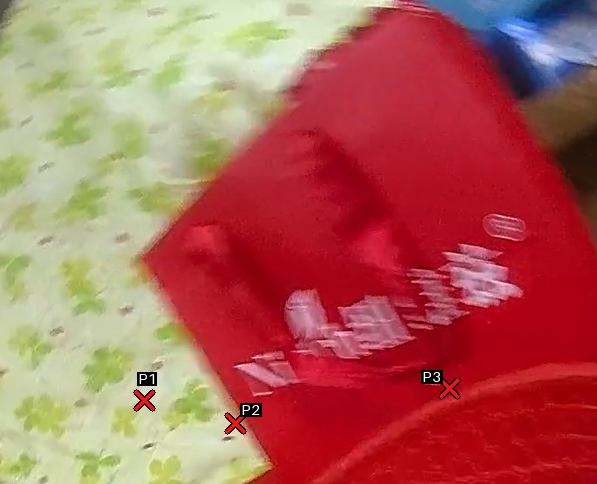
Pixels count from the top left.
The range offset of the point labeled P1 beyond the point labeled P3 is 74.4 cm.
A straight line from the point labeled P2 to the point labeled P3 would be 72.5 cm long.
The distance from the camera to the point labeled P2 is 98.3 cm.
